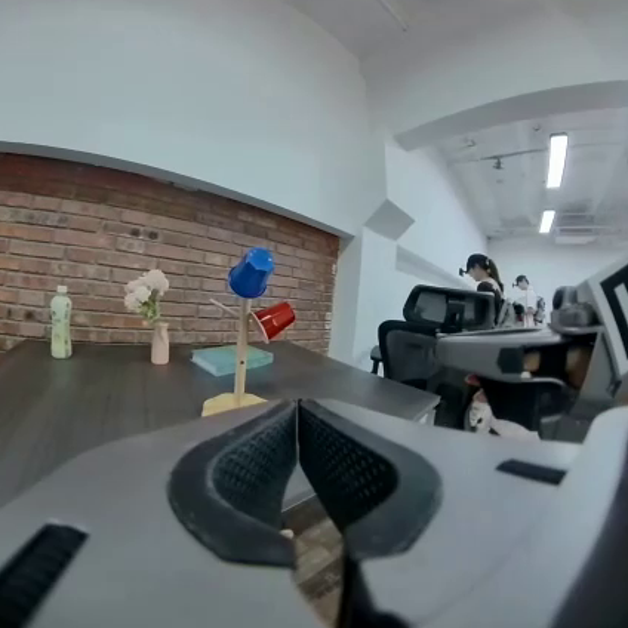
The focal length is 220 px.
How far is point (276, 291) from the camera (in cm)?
117.7
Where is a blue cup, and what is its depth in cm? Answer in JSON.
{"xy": [249, 276], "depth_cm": 36.5}
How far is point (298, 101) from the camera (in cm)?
104.7
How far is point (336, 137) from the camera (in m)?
1.223
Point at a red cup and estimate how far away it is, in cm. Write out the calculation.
Pixel: (276, 319)
Edge pixels: (260, 326), (294, 312)
Apparent size = √((294 − 260)² + (326 − 312)²) = 37 px
True size ≈ 7.7 cm
Depth = focal length × true size ÷ apparent size = 220 × 7.7 ÷ 37 = 45.8 cm
